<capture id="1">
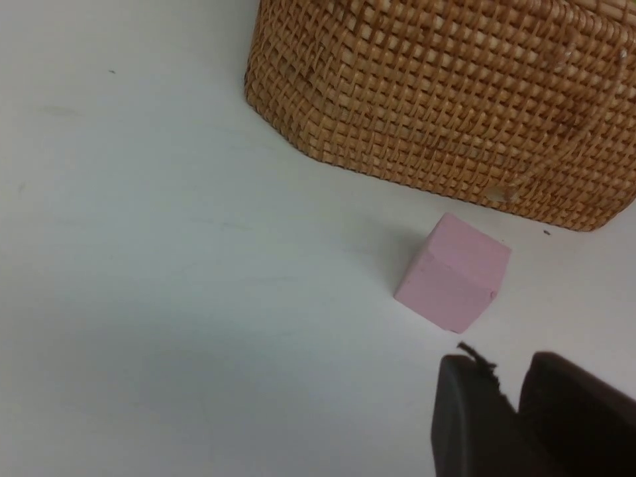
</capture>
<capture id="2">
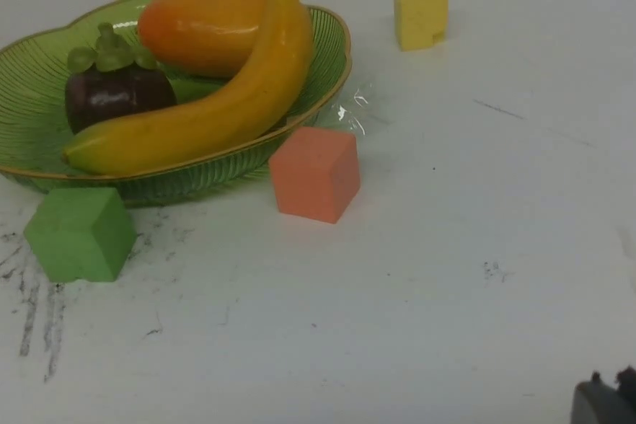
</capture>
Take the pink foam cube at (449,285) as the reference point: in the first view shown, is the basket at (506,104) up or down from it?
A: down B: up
B
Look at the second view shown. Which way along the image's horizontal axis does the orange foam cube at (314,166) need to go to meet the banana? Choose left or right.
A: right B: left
B
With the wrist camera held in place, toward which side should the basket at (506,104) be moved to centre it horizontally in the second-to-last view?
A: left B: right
A
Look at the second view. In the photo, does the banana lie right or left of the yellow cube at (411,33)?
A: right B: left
B
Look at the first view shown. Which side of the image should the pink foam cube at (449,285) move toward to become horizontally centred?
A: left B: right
A
